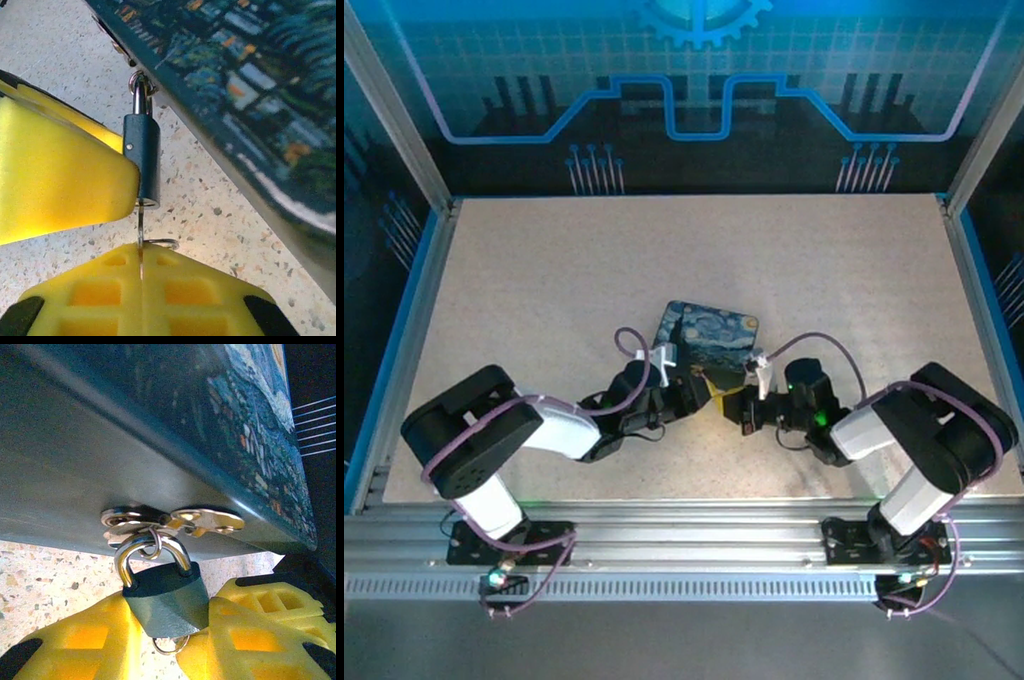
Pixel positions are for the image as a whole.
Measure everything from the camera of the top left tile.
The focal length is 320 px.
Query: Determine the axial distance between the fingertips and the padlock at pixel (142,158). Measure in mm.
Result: 11 mm
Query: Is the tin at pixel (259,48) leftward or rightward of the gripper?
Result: right
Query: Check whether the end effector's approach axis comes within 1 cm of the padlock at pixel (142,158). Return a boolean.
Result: false
